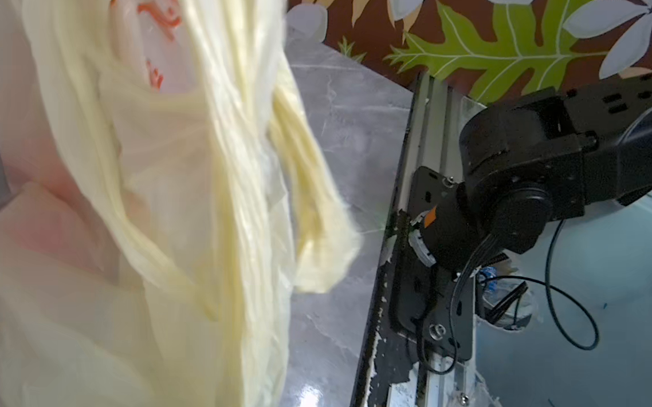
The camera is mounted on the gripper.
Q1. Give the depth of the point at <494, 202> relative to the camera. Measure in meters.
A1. 0.313

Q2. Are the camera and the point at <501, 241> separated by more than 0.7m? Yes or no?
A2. no

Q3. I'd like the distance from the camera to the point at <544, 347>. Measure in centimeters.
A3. 40.7

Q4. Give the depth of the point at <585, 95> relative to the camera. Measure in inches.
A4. 12.0

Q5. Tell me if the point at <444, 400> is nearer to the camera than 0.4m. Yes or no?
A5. yes

